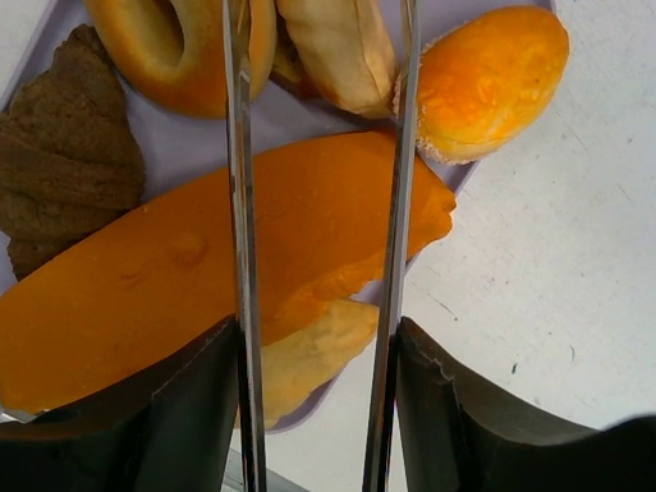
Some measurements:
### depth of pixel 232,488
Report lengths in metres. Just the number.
0.333

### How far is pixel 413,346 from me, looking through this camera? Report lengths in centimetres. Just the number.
11.6

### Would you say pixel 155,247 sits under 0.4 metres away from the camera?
Yes

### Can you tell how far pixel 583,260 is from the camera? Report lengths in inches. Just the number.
13.1

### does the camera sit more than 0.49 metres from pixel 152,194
No

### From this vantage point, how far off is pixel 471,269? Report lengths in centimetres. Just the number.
31.8

